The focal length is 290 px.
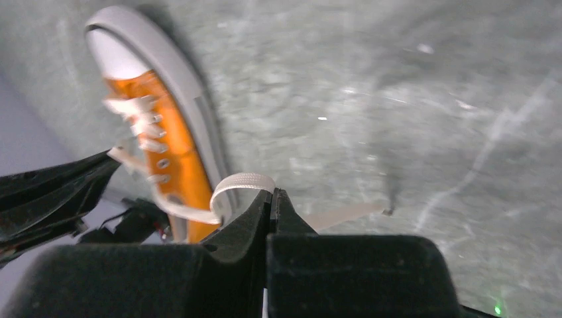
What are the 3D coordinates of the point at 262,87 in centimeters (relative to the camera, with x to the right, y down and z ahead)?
(-1.7, -5.2, 21.4)

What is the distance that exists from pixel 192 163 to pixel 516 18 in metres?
0.25

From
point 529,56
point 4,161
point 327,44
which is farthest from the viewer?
point 4,161

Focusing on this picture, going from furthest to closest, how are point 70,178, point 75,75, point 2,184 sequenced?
point 75,75
point 70,178
point 2,184

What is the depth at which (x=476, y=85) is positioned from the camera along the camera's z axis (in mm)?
135

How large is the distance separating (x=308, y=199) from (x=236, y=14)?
162 millimetres

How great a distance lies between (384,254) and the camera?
0.109 ft

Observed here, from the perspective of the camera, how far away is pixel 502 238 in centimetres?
17.6

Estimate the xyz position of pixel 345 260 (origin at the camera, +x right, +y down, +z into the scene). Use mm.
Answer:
(7, 12, 33)

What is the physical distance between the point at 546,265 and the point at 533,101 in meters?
0.11

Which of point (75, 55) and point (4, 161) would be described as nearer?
point (75, 55)

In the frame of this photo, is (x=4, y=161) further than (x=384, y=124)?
Yes

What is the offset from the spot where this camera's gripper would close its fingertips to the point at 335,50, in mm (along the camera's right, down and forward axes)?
(34, -80, 16)

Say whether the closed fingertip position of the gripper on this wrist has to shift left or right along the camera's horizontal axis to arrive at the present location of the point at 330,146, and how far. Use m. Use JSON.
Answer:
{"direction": "right", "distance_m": 0.038}

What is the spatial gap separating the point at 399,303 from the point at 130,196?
0.71 m

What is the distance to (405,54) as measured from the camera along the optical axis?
145 mm

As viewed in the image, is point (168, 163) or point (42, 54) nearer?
point (168, 163)

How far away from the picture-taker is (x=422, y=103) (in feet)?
0.51

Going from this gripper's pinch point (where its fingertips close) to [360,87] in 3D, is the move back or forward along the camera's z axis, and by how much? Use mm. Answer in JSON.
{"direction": "forward", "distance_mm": 21}

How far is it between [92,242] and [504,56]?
0.64 metres

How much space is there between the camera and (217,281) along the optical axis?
0.142 ft

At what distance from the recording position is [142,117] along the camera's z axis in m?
0.25

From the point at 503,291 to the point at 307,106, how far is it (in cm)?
19.0

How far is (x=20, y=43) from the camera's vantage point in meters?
0.45

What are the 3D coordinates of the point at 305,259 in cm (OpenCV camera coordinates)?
(0.2, 1.2, 3.3)

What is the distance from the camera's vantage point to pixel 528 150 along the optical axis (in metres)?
0.14

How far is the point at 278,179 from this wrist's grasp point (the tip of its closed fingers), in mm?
124
